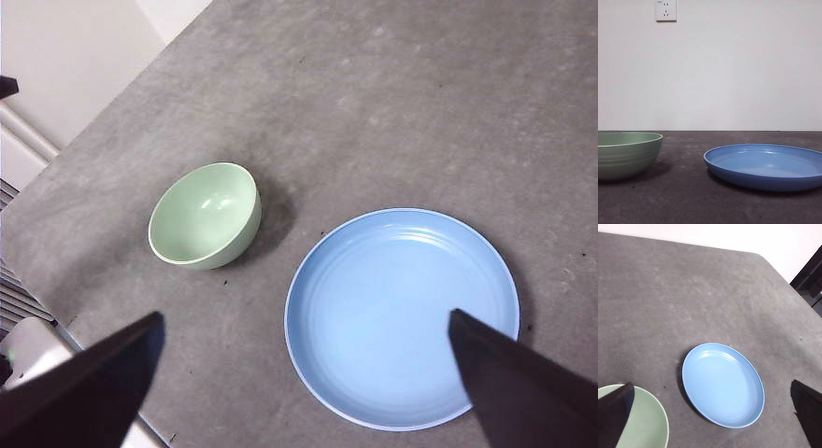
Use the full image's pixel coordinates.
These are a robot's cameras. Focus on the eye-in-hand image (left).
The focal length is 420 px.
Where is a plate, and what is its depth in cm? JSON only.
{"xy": [403, 317], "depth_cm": 38.0}
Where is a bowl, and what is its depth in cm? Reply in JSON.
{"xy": [207, 213], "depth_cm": 54.3}
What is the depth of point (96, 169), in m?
0.69
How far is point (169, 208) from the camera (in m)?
0.52
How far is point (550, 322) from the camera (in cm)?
34.1
